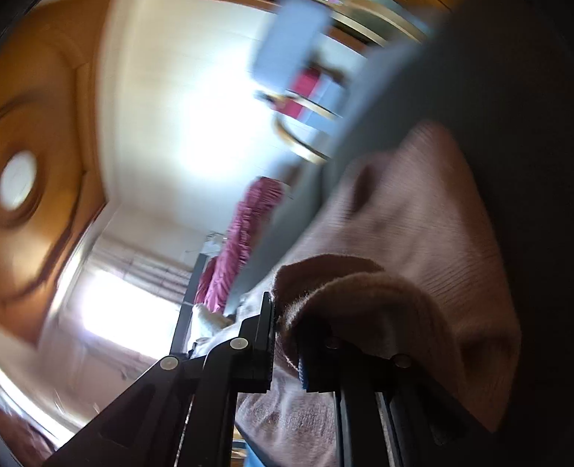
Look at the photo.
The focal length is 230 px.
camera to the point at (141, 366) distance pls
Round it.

2.33 meters

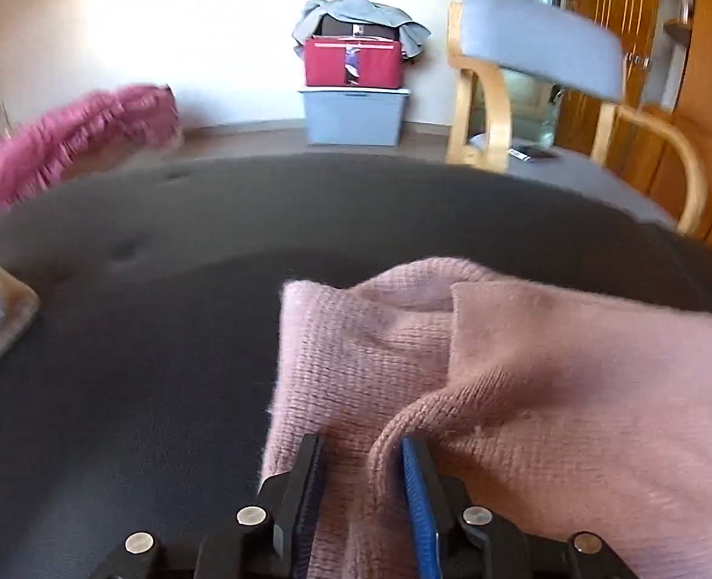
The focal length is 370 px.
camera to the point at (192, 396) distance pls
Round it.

0.15 meters

